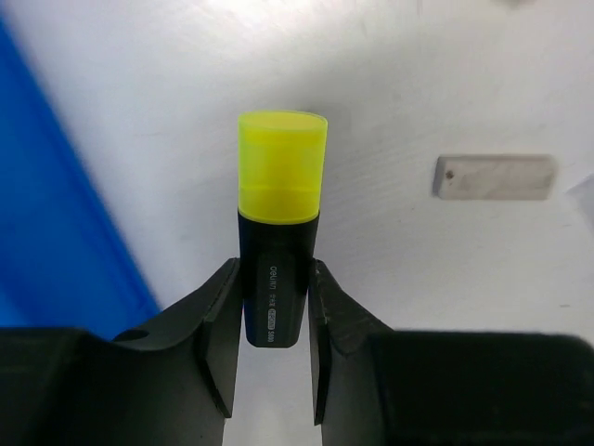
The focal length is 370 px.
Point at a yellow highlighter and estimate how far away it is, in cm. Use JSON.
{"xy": [281, 143], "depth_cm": 11.0}
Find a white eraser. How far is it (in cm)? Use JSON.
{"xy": [465, 177], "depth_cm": 17.5}
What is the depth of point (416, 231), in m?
0.203
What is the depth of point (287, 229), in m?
0.124
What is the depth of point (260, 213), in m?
0.122
